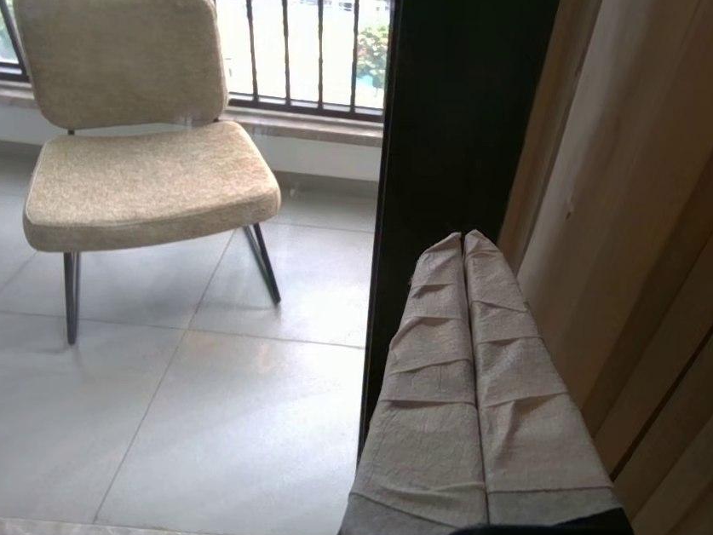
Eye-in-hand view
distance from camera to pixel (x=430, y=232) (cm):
57
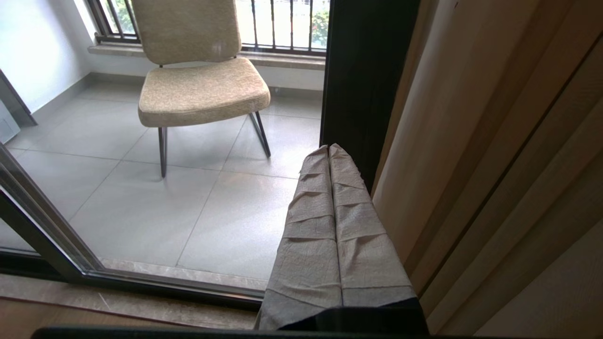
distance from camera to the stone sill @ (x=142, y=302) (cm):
119
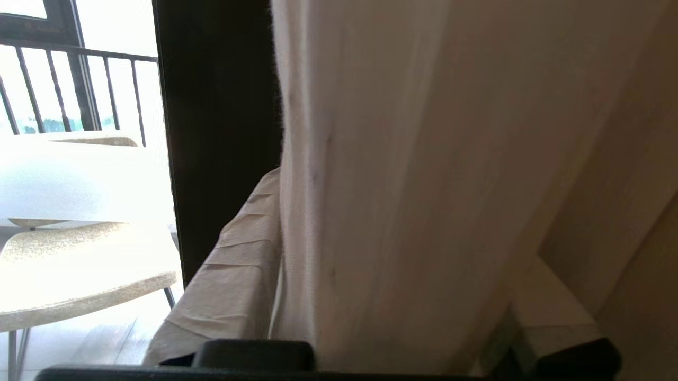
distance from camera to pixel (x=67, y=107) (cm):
179
